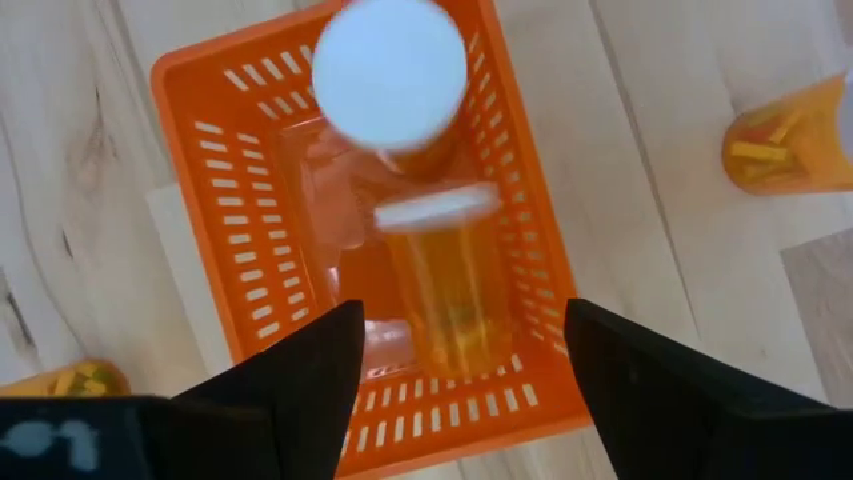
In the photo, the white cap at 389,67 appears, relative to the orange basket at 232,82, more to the right.
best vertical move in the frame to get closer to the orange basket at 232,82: up
